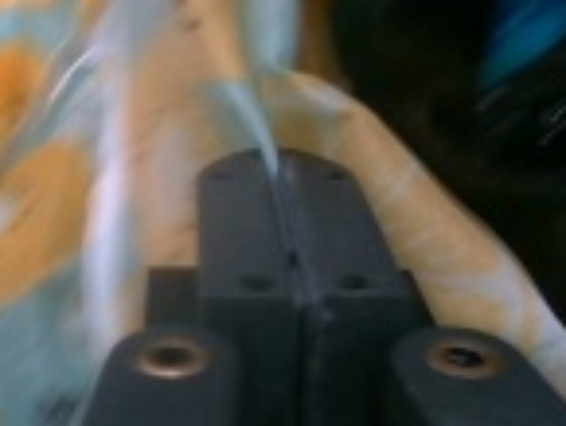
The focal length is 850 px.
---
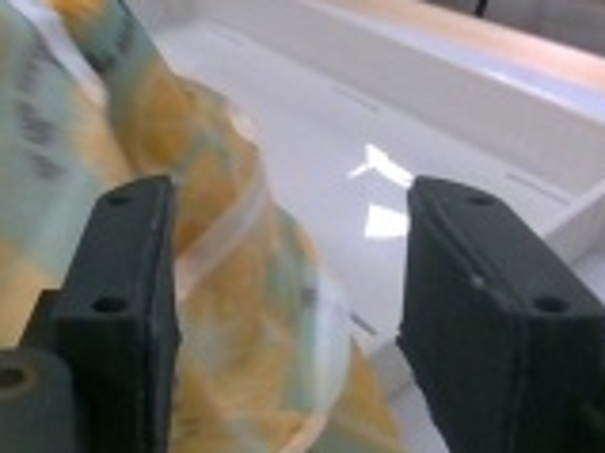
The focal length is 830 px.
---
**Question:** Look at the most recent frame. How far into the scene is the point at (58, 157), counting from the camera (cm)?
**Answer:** Approximately 10.2 cm.

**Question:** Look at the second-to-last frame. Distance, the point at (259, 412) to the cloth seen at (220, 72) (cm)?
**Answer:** Approximately 4.1 cm.

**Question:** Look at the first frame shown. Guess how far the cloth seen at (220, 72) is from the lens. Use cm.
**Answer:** Approximately 10.0 cm.

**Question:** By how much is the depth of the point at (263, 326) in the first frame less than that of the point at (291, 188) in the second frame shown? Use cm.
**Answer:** 30.5 cm.

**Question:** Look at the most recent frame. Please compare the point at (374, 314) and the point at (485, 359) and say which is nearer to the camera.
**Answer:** The point at (485, 359).

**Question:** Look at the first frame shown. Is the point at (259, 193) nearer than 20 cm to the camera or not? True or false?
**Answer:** True.

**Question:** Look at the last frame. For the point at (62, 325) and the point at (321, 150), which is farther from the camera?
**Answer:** The point at (321, 150).

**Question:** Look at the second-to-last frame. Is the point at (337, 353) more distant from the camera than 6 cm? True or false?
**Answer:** True.

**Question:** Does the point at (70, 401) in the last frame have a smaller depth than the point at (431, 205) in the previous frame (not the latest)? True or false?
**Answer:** True.

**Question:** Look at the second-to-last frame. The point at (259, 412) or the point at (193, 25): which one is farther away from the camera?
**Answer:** The point at (193, 25).

